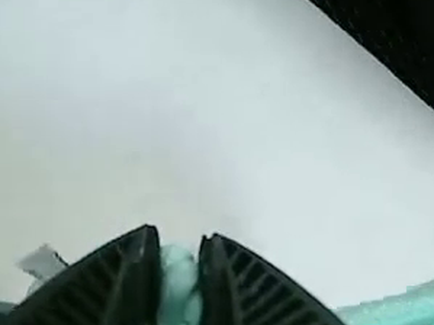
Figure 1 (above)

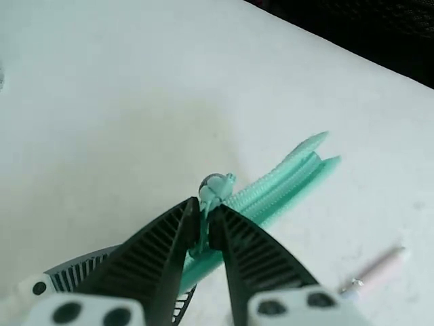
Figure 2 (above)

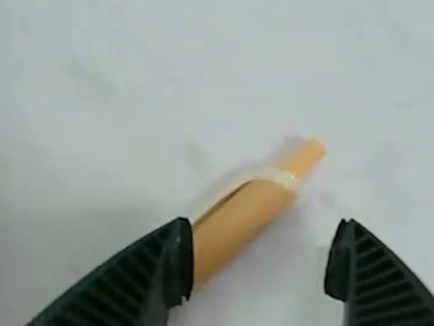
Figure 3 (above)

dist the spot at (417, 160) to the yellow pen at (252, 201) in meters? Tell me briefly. Roughly 0.047 m in a straight line.
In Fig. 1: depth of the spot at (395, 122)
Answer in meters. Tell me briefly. 0.421 m or so.
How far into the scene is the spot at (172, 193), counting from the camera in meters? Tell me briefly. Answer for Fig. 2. 0.345 m.
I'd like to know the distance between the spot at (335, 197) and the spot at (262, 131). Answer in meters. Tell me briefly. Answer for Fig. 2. Close to 0.113 m.
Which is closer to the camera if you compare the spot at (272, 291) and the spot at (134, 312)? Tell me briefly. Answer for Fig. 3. the spot at (134, 312)
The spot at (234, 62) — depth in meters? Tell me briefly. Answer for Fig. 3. Maybe 0.149 m.
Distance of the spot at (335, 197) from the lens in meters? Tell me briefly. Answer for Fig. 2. About 0.344 m.
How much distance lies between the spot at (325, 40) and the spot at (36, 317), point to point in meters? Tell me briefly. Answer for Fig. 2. About 0.434 m apart.
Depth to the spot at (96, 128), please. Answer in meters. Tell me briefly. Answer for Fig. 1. Roughly 0.362 m from the viewpoint.
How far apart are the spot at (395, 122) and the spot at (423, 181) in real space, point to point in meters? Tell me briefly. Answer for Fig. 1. Best guess: 0.042 m.
